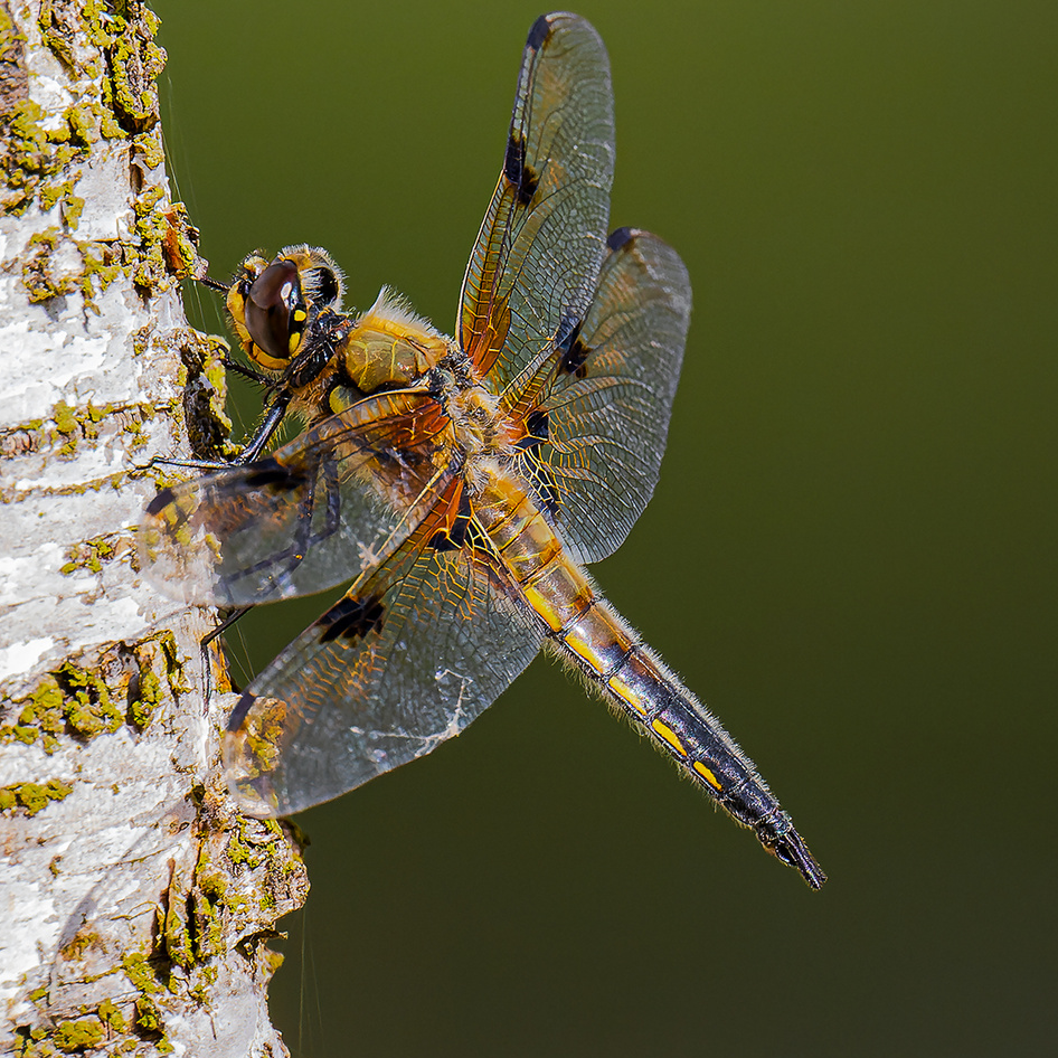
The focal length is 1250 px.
- Looking at this photo, what's the depth of the dragonfly @ 457,475?
- about 65 mm
